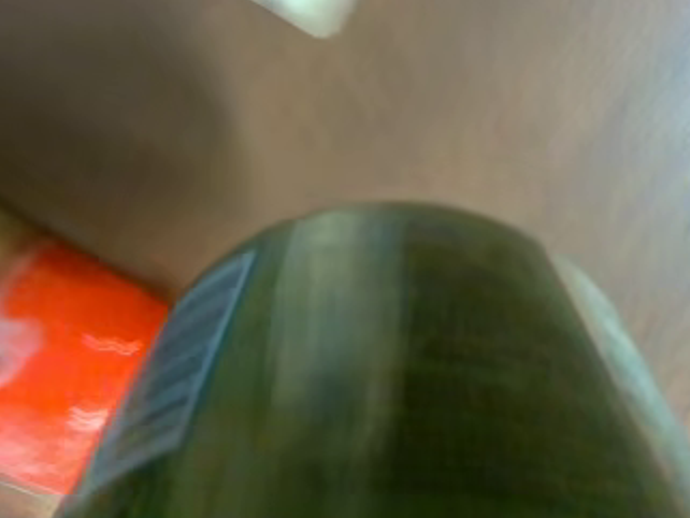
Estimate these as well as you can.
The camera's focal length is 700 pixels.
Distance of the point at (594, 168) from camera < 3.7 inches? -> No
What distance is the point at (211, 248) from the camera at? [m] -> 0.20
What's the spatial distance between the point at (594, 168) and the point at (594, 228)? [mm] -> 17
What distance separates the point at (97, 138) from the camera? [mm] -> 193
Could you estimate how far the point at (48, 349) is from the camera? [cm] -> 18
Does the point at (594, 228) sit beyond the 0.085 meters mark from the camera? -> Yes
